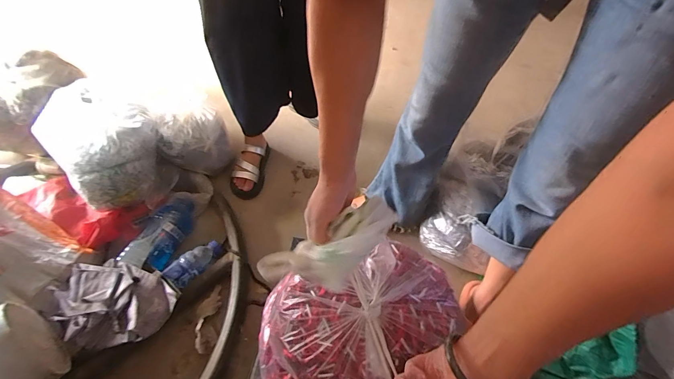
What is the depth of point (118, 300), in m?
0.707
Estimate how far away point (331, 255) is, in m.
0.399
